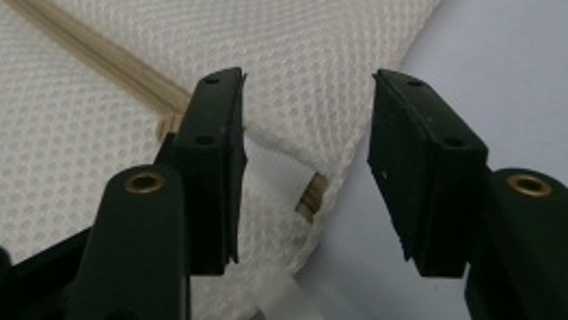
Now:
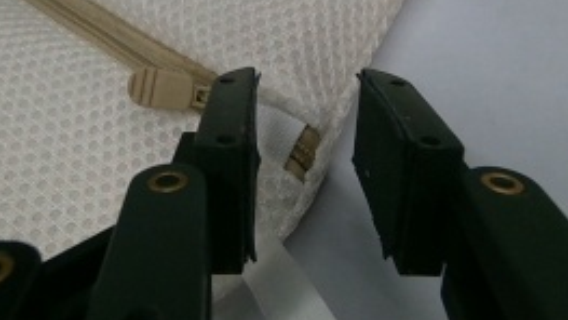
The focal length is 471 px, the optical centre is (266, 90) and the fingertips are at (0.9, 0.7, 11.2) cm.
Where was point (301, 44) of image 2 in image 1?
[312, 99]
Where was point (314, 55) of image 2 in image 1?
[323, 109]
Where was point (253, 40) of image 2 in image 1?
[270, 93]
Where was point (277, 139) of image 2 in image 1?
[289, 183]
